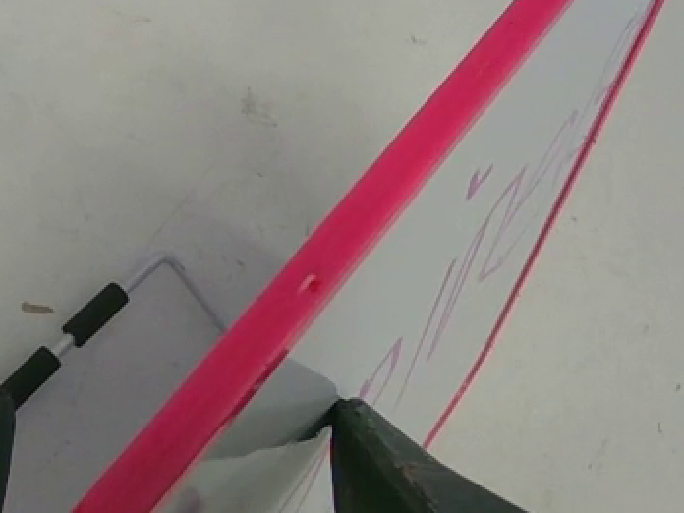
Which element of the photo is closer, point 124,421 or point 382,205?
point 382,205

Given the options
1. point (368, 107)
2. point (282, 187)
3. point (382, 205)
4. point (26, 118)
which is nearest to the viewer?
point (382, 205)

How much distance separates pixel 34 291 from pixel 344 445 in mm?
209

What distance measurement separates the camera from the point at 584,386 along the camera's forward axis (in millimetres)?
490

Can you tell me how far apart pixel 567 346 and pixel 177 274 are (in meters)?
0.24

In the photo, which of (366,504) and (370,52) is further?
(370,52)

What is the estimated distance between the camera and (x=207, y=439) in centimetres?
8.8

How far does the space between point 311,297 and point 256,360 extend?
10mm

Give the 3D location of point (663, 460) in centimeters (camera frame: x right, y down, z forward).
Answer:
(18.5, 12.1, 52.8)

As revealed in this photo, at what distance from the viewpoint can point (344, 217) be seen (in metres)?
0.10

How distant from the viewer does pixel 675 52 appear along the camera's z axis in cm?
56.4

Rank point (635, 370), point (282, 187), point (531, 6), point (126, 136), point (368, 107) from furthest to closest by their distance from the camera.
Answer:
point (635, 370) > point (368, 107) > point (282, 187) > point (126, 136) > point (531, 6)

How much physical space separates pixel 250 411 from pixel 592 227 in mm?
425

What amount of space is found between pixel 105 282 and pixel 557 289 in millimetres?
260

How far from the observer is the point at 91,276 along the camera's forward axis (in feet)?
1.03

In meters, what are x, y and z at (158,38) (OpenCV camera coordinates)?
(-0.075, -0.088, 0.343)

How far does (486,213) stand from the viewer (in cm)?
17.4

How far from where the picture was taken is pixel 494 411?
444mm

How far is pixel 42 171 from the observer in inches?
12.11

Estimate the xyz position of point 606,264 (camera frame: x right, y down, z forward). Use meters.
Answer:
(0.145, 0.006, 0.508)

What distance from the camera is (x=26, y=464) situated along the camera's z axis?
293mm

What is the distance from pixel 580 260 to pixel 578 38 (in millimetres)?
354

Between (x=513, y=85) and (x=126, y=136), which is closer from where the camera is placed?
(x=513, y=85)
